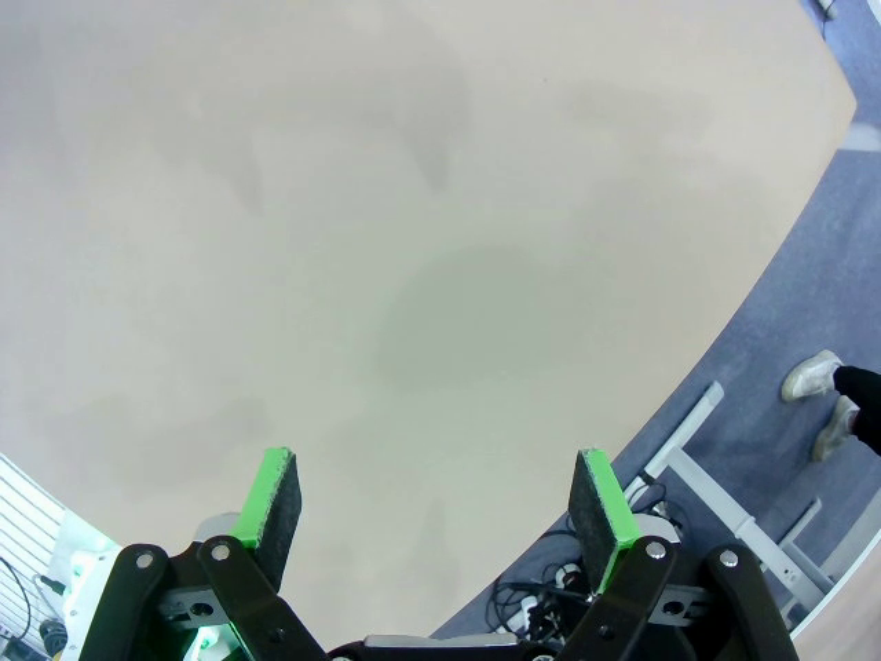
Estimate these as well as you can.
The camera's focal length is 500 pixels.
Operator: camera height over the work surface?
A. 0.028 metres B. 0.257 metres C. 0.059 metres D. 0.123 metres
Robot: B.
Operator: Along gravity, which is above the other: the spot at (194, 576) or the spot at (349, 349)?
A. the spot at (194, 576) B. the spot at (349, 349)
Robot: A.
